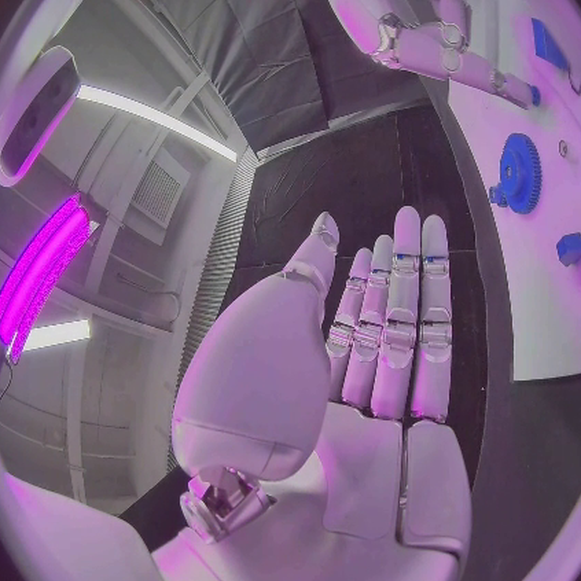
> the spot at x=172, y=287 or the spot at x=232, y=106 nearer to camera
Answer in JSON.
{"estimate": "spot at x=232, y=106"}
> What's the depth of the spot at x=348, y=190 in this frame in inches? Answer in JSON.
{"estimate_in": 33.8}
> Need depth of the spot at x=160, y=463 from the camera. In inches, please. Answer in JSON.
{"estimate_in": 49.2}
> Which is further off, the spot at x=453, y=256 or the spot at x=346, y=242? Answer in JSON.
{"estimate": "spot at x=346, y=242"}
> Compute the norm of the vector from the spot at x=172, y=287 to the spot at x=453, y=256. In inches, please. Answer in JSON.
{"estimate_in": 87.2}
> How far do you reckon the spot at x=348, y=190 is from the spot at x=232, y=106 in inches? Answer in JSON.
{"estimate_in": 38.0}
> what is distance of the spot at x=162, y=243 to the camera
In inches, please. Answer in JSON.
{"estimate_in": 73.0}
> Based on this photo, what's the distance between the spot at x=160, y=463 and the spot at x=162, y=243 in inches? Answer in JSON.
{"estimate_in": 72.0}
